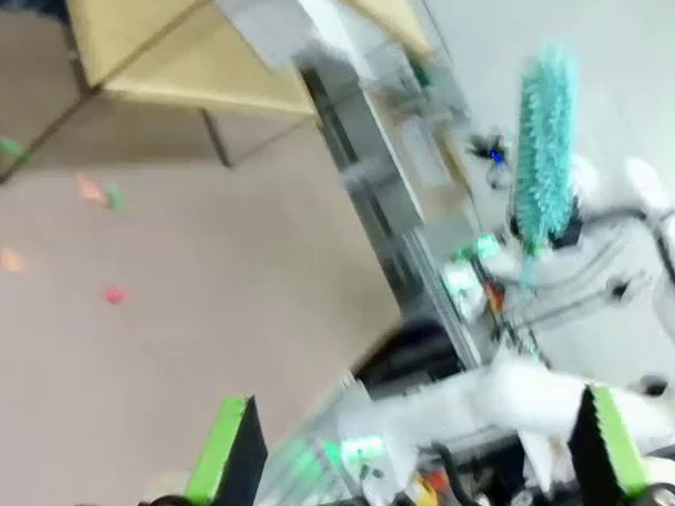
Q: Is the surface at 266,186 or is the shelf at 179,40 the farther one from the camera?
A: surface at 266,186
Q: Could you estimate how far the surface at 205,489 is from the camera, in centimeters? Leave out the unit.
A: 10.7
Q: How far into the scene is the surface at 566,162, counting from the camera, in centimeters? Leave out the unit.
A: 69.5
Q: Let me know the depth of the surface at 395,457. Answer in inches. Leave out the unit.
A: 38.2
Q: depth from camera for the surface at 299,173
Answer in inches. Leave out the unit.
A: 39.8
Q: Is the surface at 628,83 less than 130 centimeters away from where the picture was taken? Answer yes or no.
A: no
